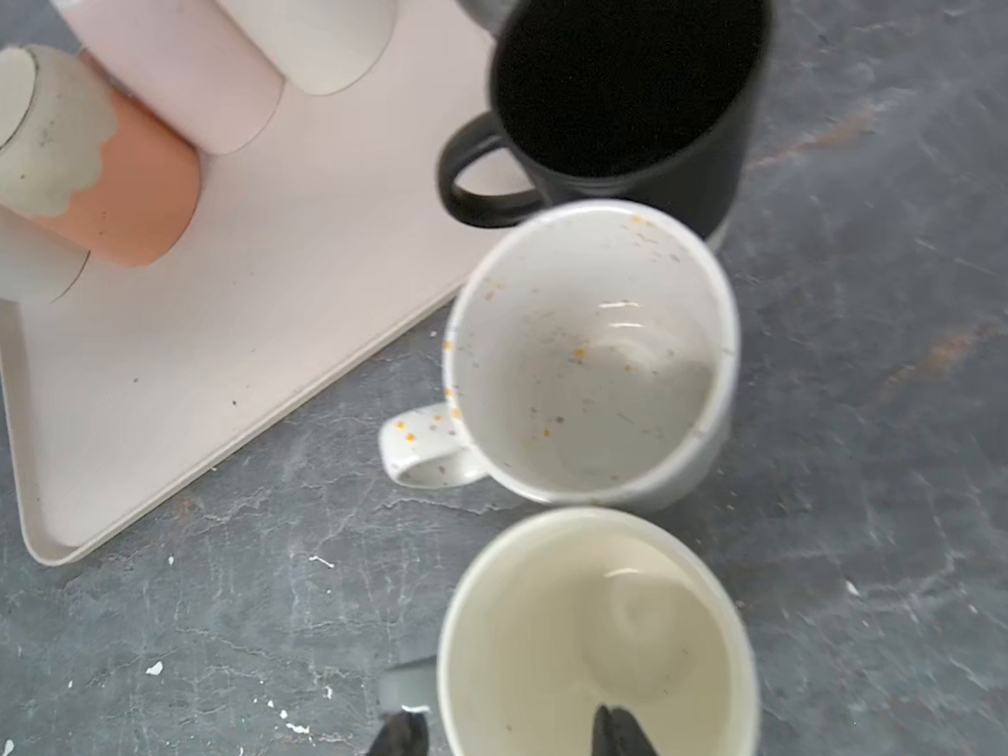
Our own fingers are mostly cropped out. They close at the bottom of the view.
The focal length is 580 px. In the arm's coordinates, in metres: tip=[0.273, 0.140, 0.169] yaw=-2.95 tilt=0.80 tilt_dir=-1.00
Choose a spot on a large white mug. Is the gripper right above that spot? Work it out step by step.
Large white mug: pixel (593, 331)
Going straight down, the gripper lands at: (636, 641)
Offset right in the image ≈ -0.011 m
Offset up in the image ≈ 0.123 m
Image right, in the arm's axes = (cos(yaw), sin(yaw)) = (cos(-2.95), sin(-2.95)) = (-0.982, -0.190)
Image up, in the arm's axes = (-sin(yaw), cos(yaw)) = (0.190, -0.982)
Move = offset right × image right + offset up × image up = -0.011 × (-0.982, -0.190) + 0.123 × (0.190, -0.982) = (0.034, -0.119) m
New position = tip + move = (0.273, 0.140) + (0.034, -0.119) = (0.307, 0.021) m
Length of the move = √(0.034² + (-0.119)²) = 0.124 m
Lined up (within 0.02 m)? 0.124 ≥ 0.02, so no
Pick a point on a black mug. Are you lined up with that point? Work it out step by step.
Black mug: pixel (633, 42)
Going straight down, the gripper lands at: (636, 641)
Offset right in the image ≈ 0.021 m
Offset up in the image ≈ 0.209 m
Image right, in the arm's axes = (cos(yaw), sin(yaw)) = (cos(-2.95), sin(-2.95)) = (-0.982, -0.190)
Image up, in the arm's axes = (-sin(yaw), cos(yaw)) = (0.190, -0.982)
Move = offset right × image right + offset up × image up = 0.021 × (-0.982, -0.190) + 0.209 × (0.190, -0.982) = (0.019, -0.209) m
New position = tip + move = (0.273, 0.140) + (0.019, -0.209) = (0.292, -0.069) m
Length of the move = √(0.019² + (-0.209)²) = 0.210 m
Lined up (within 0.02 m)? 0.210 ≥ 0.02, so no
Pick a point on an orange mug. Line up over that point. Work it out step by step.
Orange mug: pixel (60, 146)
Going straight down, the gripper lands at: (636, 641)
Offset right in the image ≈ -0.273 m
Offset up in the image ≈ 0.229 m
Image right, in the arm's axes = (cos(yaw), sin(yaw)) = (cos(-2.95), sin(-2.95)) = (-0.982, -0.190)
Image up, in the arm's axes = (-sin(yaw), cos(yaw)) = (0.190, -0.982)
Move = offset right × image right + offset up × image up = -0.273 × (-0.982, -0.190) + 0.229 × (0.190, -0.982) = (0.312, -0.173) m
New position = tip + move = (0.273, 0.140) + (0.312, -0.173) = (0.585, -0.033) m
Length of the move = √(0.312² + (-0.173)²) = 0.357 m
Lined up before the move (within 0.02 m)? 0.357 ≥ 0.02, so no
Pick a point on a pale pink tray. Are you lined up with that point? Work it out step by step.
Pale pink tray: pixel (147, 371)
Going straight down, the gripper lands at: (636, 641)
Offset right in the image ≈ -0.293 m
Offset up in the image ≈ 0.140 m
Image right, in the arm's axes = (cos(yaw), sin(yaw)) = (cos(-2.95), sin(-2.95)) = (-0.982, -0.190)
Image up, in the arm's axes = (-sin(yaw), cos(yaw)) = (0.190, -0.982)
Move = offset right × image right + offset up × image up = -0.293 × (-0.982, -0.190) + 0.140 × (0.190, -0.982) = (0.314, -0.082) m
New position = tip + move = (0.273, 0.140) + (0.314, -0.082) = (0.587, 0.058) m
Length of the move = √(0.314² + (-0.082)²) = 0.325 m
Lined up (within 0.02 m)? 0.325 ≥ 0.02, so no
